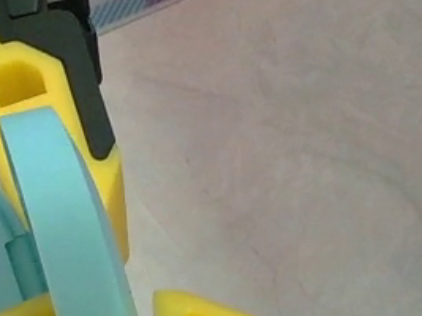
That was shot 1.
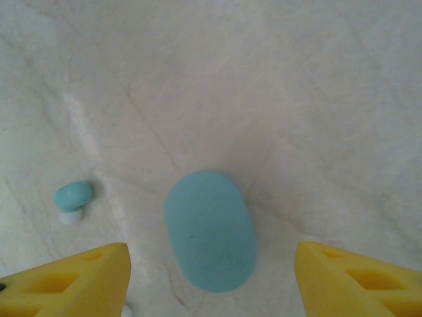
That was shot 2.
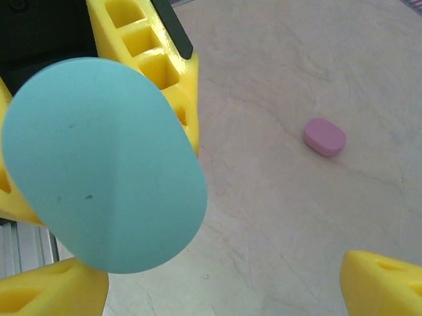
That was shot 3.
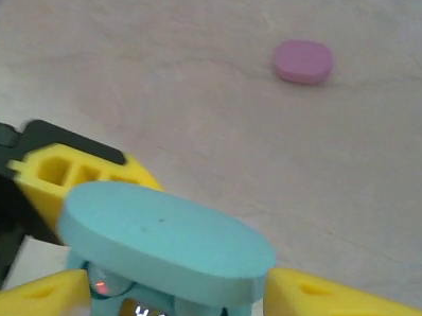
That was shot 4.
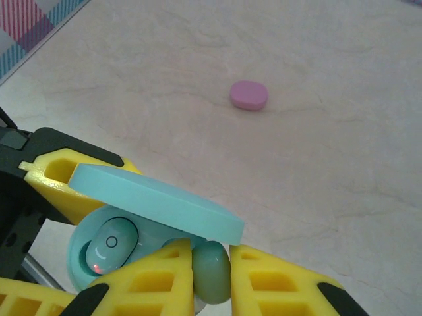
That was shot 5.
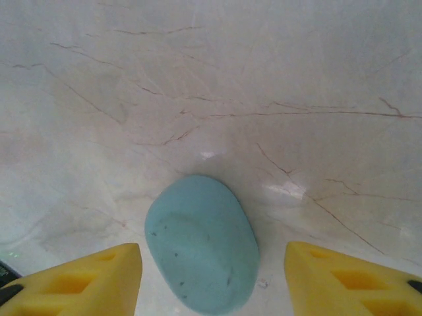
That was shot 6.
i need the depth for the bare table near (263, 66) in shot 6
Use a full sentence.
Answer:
Seen from the camera, the bare table near (263, 66) in shot 6 lies at a depth of 3 inches.
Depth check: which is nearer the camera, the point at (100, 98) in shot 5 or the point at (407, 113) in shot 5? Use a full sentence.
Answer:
Between the point at (100, 98) in shot 5 and the point at (407, 113) in shot 5, the one more in the foreground is the point at (407, 113) in shot 5.
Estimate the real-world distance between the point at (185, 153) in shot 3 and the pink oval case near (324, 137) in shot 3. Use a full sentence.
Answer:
The straight-line distance between the point at (185, 153) in shot 3 and the pink oval case near (324, 137) in shot 3 is 15 inches.
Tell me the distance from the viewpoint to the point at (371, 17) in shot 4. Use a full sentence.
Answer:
The range from the camera to the point at (371, 17) in shot 4 is 18 inches.
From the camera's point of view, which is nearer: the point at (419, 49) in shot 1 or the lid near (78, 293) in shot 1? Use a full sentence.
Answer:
Of the point at (419, 49) in shot 1 and the lid near (78, 293) in shot 1, the one in front from the camera's view is the lid near (78, 293) in shot 1.
